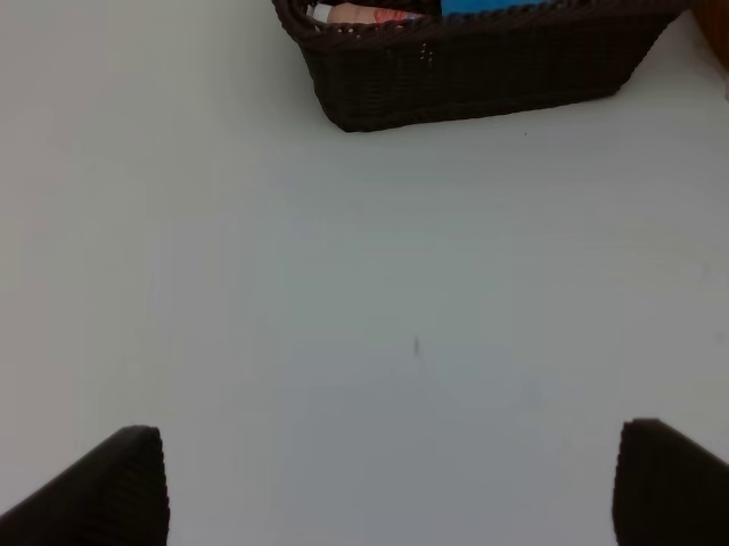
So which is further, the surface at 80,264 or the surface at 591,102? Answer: the surface at 591,102
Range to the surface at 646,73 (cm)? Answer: 45 cm
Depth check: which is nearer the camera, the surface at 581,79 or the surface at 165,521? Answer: the surface at 165,521
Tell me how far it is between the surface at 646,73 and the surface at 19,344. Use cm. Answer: 40 cm
